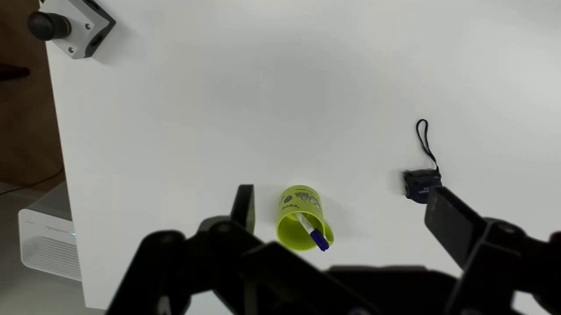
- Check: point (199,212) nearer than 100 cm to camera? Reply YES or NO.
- YES
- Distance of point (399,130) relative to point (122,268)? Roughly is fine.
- about 67 cm
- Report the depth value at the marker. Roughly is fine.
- about 57 cm
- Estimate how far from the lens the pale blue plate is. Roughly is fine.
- can't see any pale blue plate
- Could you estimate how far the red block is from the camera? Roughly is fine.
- not in view
